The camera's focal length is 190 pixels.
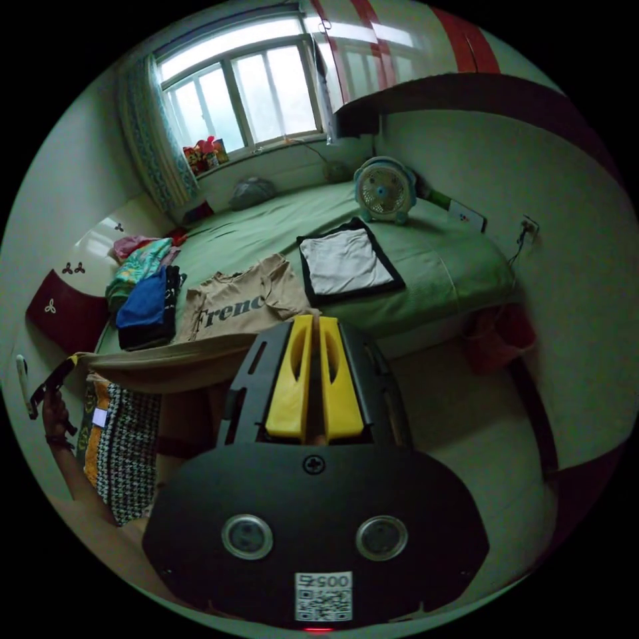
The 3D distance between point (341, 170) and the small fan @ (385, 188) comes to one hundred nine centimetres.
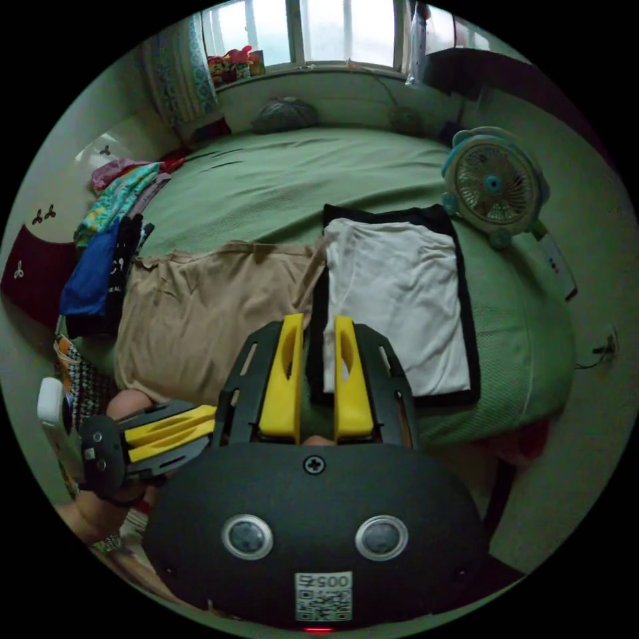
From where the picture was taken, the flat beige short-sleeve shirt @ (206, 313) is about thirty-four centimetres away.
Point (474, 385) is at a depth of twenty-five centimetres.
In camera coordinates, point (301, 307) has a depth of thirty-two centimetres.
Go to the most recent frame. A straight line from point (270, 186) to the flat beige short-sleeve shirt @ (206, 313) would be forty-four centimetres long.
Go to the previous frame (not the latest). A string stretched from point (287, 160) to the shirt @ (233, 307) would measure one hundred sixty-six centimetres.
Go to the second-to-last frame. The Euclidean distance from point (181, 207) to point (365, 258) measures two hundred ten centimetres.
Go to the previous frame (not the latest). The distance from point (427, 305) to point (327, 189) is one hundred thirty-eight centimetres.
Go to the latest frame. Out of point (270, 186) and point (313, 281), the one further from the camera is point (270, 186).
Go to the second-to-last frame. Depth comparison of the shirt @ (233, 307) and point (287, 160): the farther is point (287, 160).
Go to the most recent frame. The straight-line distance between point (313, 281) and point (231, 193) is forty-eight centimetres.
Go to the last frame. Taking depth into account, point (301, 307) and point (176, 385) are thirty centimetres apart.
